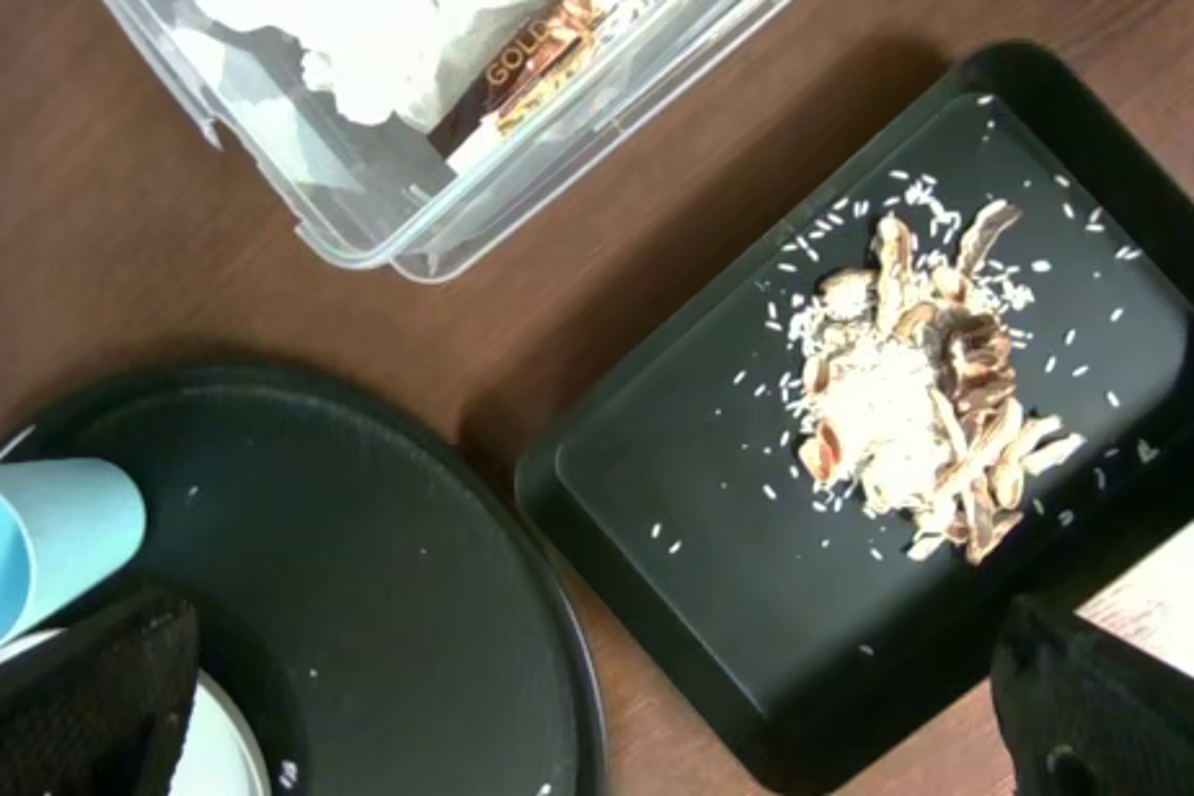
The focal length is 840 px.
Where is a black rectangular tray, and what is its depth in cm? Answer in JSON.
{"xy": [817, 639], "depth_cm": 36.8}
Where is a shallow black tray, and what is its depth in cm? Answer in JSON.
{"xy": [394, 644], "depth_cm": 39.6}
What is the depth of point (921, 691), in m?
0.341
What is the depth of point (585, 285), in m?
0.380
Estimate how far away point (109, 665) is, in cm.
7.8
